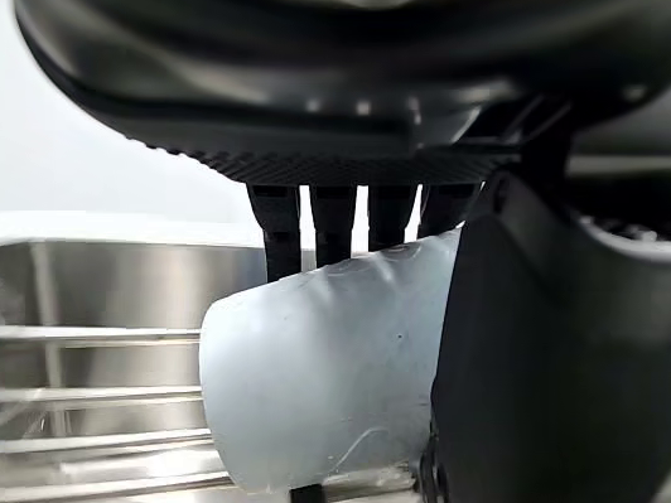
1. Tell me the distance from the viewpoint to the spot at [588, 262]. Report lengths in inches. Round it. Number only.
2
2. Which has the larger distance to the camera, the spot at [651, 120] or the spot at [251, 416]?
spot at [251, 416]
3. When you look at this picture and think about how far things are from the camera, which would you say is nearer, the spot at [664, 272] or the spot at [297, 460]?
spot at [664, 272]
